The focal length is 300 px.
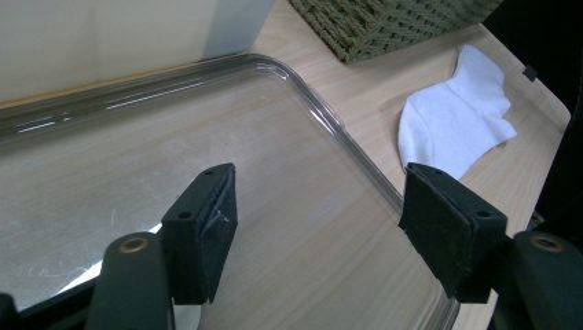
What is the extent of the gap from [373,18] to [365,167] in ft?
0.367

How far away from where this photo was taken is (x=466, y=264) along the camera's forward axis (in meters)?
0.069

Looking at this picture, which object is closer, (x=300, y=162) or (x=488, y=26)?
(x=300, y=162)

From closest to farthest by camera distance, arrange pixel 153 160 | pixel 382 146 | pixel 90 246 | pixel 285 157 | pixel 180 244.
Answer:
pixel 180 244 < pixel 90 246 < pixel 153 160 < pixel 285 157 < pixel 382 146

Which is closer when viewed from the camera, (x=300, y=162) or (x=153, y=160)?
(x=153, y=160)

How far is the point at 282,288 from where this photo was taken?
0.453 ft

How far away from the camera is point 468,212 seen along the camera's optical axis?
0.069 m

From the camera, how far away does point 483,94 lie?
1.078 ft

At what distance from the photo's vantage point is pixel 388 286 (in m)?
0.162

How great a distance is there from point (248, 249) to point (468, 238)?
0.098m

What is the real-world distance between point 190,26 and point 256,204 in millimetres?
97

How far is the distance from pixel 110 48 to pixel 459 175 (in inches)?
9.94

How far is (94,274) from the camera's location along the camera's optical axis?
0.366 feet

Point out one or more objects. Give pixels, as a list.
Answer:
- clear plastic tray (323, 109)

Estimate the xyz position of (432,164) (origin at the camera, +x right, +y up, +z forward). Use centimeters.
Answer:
(10.5, 0.1, 22.2)

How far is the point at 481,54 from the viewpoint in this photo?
37.9cm

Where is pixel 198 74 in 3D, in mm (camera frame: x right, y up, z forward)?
(-56, 54, 178)

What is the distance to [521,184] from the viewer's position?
11.15 inches
